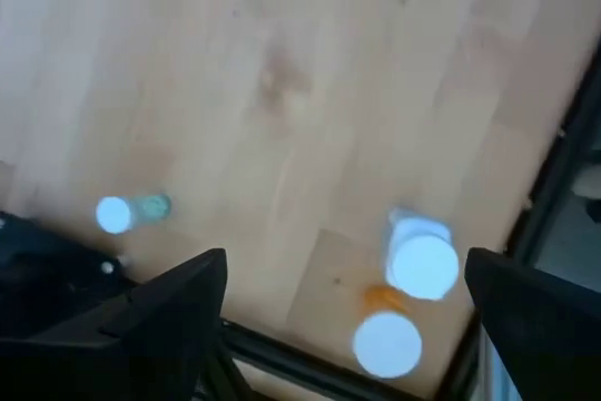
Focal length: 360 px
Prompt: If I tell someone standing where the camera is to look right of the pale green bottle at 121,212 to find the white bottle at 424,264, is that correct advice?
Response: yes

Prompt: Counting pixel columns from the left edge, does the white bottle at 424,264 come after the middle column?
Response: yes

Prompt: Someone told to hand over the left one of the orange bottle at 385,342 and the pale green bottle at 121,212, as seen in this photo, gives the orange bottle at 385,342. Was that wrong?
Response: yes

